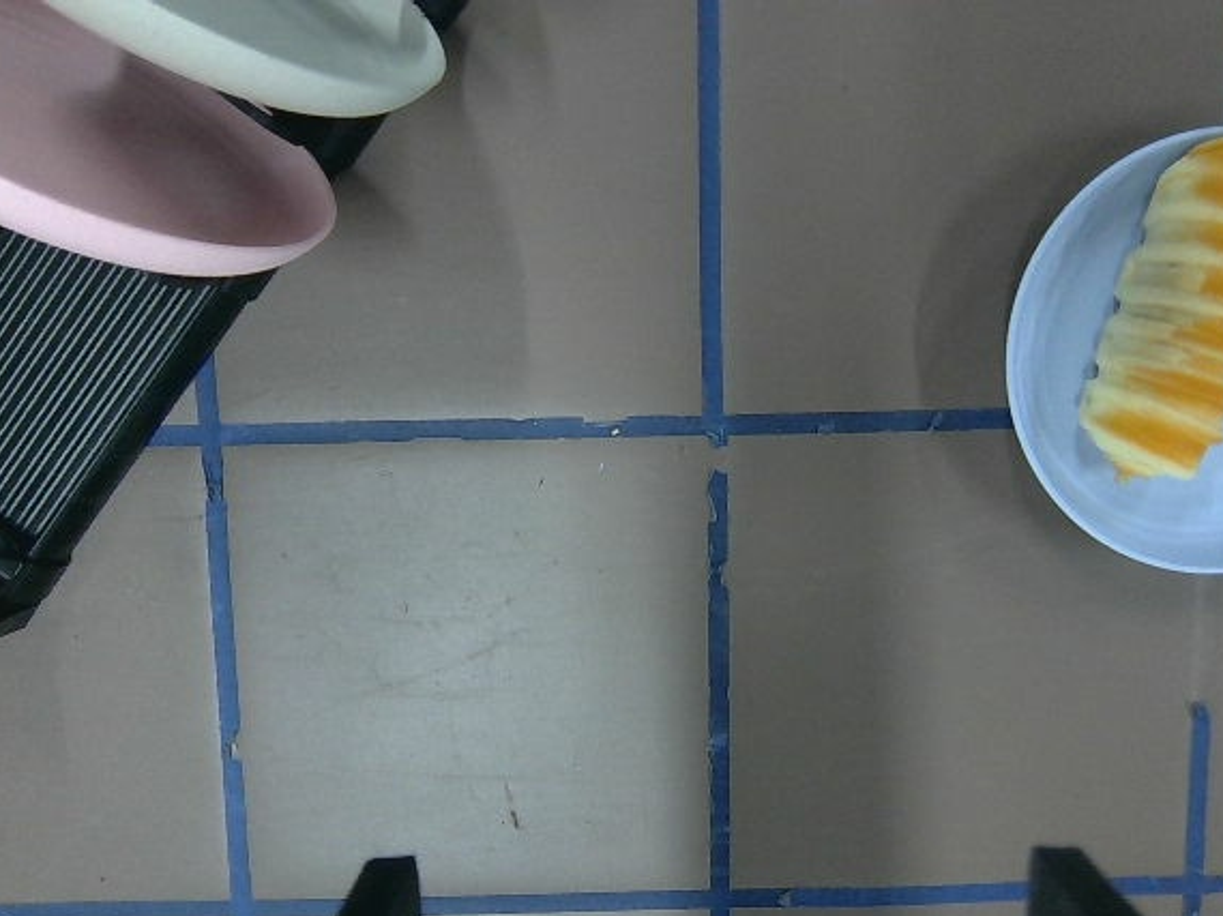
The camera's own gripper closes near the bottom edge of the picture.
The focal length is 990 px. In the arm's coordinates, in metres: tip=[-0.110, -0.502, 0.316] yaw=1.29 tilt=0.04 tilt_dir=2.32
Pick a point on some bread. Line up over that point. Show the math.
Bread: at (1191, 331)
Where the gripper would land: (656, 584)
Error right in the image ≈ 0.230 m
Error up in the image ≈ 0.113 m
Image right, in the arm's axes = (cos(yaw), sin(yaw)) = (cos(1.29), sin(1.29)) = (0.277, 0.961)
Image up, in the arm's axes = (-sin(yaw), cos(yaw)) = (-0.961, 0.277)
Move = error right × image right + error up × image up = 0.230 × (0.277, 0.961) + 0.113 × (-0.961, 0.277) = (-0.045, 0.252) m
Goal = tip + move = (-0.110, -0.502) + (-0.045, 0.252) = (-0.155, -0.250) m
Length of the move = √((-0.045)² + 0.252²) = 0.256 m
Lined up to begin with (within 0.02 m)? 0.256 ≥ 0.02, so no
